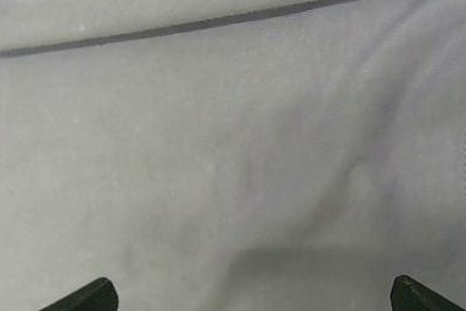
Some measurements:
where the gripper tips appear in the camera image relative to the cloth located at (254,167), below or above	below
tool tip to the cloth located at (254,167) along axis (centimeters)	5.8
